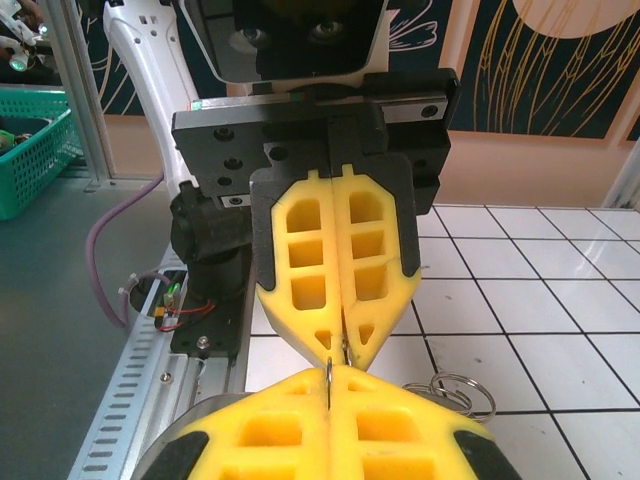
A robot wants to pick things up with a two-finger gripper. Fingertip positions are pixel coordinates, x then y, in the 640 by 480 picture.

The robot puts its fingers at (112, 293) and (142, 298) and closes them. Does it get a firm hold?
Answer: Yes

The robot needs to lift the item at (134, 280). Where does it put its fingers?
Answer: [[113, 292], [144, 296]]

